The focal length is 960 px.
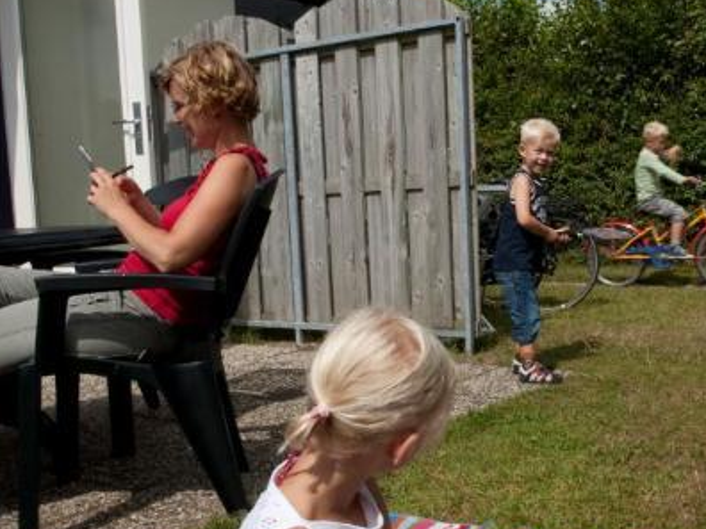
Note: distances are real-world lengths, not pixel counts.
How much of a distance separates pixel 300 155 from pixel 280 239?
588mm

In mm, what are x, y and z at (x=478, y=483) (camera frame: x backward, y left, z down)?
(-3405, -456, 788)

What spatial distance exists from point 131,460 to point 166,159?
3.20m

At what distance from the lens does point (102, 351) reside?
3213 millimetres

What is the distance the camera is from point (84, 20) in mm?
6800

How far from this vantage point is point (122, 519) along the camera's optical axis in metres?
3.32

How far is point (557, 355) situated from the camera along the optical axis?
577 centimetres

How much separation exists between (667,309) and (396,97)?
3060 millimetres

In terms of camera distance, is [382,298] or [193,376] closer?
[193,376]

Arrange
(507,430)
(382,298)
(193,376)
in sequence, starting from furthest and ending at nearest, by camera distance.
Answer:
1. (382,298)
2. (507,430)
3. (193,376)

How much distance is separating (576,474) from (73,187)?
456cm

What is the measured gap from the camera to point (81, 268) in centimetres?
409

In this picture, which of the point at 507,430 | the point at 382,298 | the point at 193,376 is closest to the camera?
the point at 193,376

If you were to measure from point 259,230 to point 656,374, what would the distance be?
8.80 ft

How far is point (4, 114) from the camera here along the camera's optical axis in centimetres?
688

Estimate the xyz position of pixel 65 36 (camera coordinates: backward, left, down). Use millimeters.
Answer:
(-6786, 1903, -1523)

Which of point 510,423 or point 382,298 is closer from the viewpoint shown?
point 510,423

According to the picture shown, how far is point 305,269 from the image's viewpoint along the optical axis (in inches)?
259

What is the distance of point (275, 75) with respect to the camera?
6.58 metres

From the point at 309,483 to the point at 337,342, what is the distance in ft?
0.76

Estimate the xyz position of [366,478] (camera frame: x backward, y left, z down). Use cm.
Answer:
(-159, -3, 36)

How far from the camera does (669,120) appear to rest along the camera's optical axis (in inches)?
433

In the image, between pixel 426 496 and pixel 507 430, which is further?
pixel 507 430
